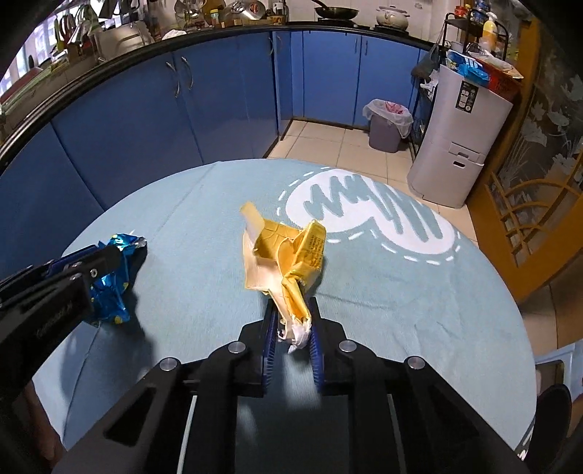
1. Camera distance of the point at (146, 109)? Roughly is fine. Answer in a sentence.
It's 382 mm away.
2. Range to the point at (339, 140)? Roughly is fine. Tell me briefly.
Close to 1359 mm.
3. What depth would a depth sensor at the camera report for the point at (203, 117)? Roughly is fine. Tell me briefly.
Around 609 mm.
